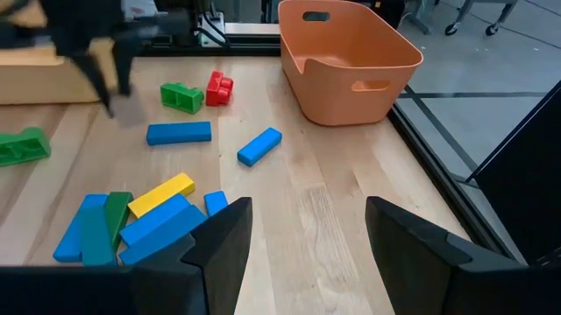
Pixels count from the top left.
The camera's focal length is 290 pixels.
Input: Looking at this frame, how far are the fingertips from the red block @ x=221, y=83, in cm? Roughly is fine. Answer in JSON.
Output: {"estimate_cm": 43}
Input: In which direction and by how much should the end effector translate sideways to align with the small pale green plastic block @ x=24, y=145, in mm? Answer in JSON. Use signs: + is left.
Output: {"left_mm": 343}
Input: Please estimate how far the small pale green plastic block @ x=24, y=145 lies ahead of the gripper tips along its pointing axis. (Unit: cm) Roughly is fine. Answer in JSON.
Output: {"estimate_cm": 25}
